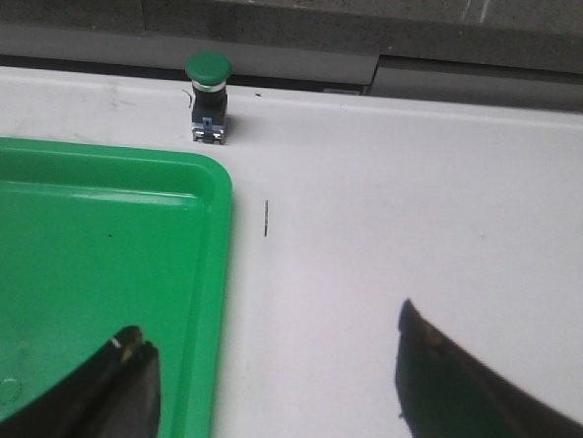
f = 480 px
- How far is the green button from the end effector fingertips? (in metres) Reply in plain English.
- The distance separating the green button from the fingertips is 0.331 meters.
